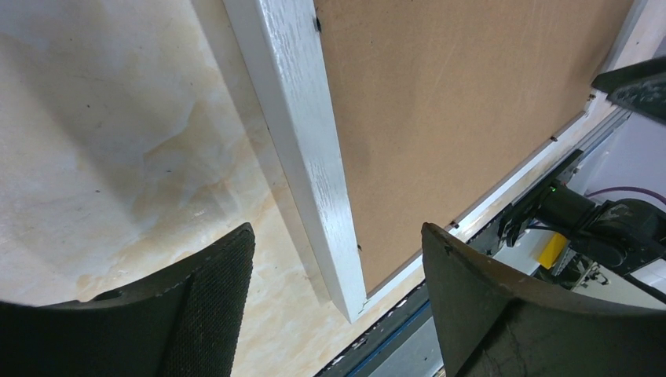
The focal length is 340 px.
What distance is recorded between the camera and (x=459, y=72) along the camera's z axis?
0.610 feet

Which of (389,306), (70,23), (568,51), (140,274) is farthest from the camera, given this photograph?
(389,306)

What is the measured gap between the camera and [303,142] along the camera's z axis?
12.7cm

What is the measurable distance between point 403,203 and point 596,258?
379mm

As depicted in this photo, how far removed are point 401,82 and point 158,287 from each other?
0.130 m

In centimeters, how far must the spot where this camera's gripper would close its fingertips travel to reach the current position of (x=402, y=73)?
7.9

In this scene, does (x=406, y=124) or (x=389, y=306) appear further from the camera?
(x=389, y=306)

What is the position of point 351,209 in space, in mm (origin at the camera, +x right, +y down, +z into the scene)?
(7, 12, 188)

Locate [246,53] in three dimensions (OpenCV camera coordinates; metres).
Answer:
(-0.032, -0.046, 0.115)

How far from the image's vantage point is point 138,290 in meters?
0.077

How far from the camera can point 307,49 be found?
107 mm

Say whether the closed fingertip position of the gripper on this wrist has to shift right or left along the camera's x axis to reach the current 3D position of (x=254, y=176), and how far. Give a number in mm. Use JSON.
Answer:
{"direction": "left", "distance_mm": 38}

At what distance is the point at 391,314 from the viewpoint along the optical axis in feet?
1.270

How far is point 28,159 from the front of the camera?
0.098 meters

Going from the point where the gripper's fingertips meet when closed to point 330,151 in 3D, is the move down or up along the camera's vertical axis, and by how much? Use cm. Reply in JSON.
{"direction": "up", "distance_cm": 3.5}

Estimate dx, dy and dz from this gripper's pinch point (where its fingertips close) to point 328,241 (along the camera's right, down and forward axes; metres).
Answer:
(-0.005, 0.008, 0.027)

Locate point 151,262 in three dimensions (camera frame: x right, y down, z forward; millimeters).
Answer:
(-80, 32, 143)

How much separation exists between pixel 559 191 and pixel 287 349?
44.0 centimetres

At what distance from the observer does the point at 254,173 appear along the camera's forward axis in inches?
6.02

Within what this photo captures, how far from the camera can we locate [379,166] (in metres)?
0.184

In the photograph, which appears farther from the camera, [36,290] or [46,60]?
[36,290]

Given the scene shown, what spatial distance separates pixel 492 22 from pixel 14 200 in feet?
0.715

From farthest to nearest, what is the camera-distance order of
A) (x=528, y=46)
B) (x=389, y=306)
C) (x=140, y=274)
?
(x=389, y=306)
(x=528, y=46)
(x=140, y=274)

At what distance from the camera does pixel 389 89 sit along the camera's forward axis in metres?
0.157

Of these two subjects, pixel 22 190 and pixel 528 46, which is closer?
pixel 22 190

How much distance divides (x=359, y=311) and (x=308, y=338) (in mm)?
62

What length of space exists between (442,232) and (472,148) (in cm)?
13.8
